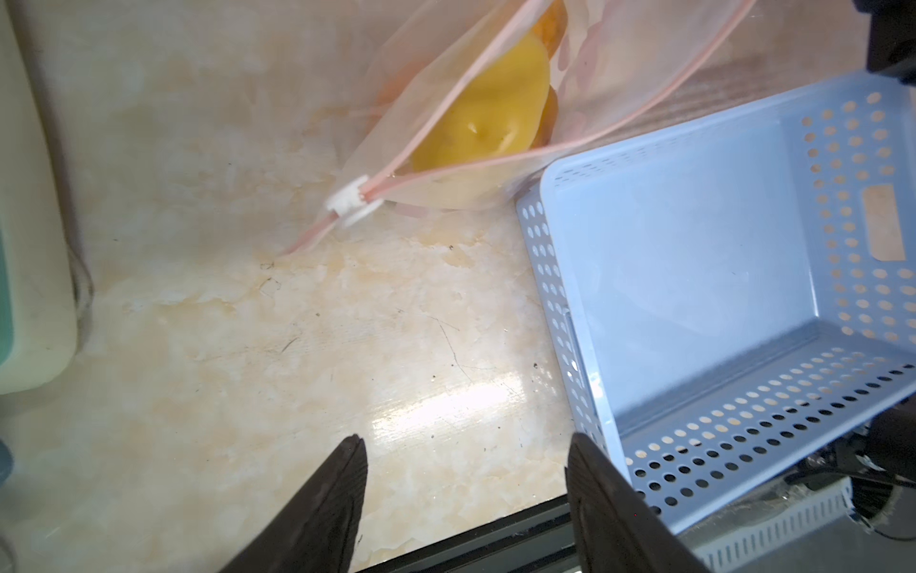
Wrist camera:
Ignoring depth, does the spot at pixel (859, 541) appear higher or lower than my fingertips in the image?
lower

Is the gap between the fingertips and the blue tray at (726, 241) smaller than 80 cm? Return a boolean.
true

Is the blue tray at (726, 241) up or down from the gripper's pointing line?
down

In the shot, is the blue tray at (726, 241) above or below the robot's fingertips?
above

